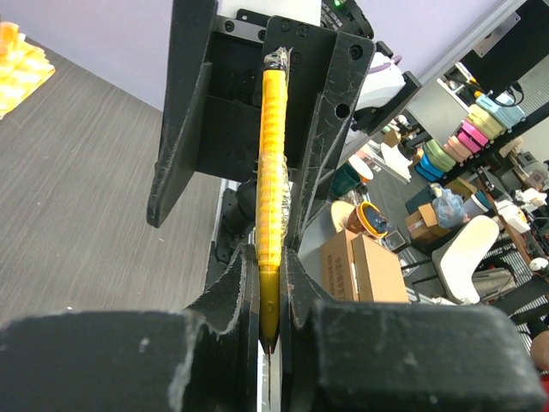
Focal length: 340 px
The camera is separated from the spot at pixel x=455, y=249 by 249 cm.
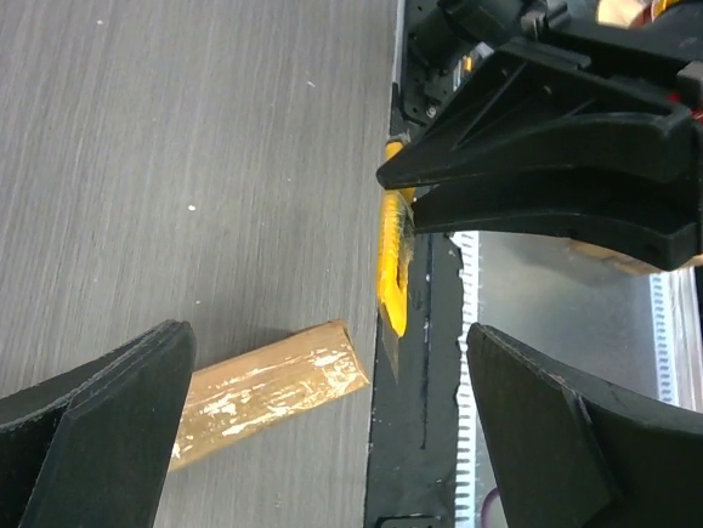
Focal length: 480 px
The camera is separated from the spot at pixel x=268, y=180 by 44 cm.
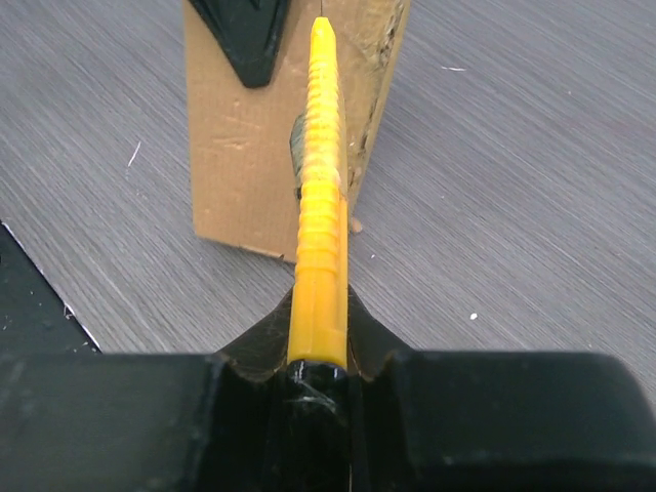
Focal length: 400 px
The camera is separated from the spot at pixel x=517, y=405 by 3 cm.
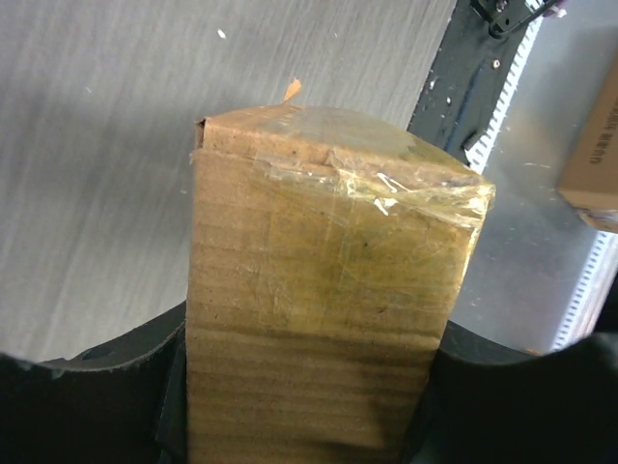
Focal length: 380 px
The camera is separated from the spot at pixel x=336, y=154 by 7 cm.
